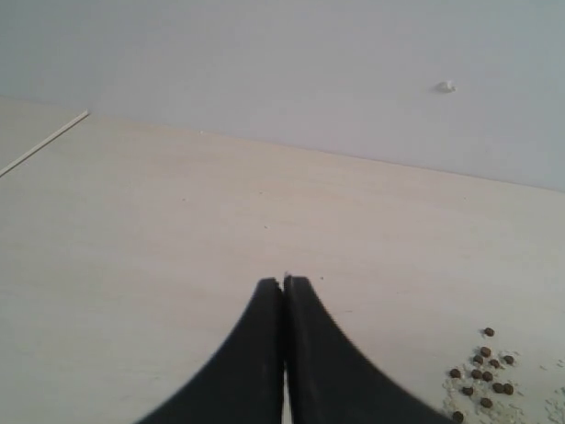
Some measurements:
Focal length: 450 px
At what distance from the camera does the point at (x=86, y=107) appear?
Around 701 mm
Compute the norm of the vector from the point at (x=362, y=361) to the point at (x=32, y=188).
Around 524 mm
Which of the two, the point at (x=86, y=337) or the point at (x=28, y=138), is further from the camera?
The point at (x=28, y=138)
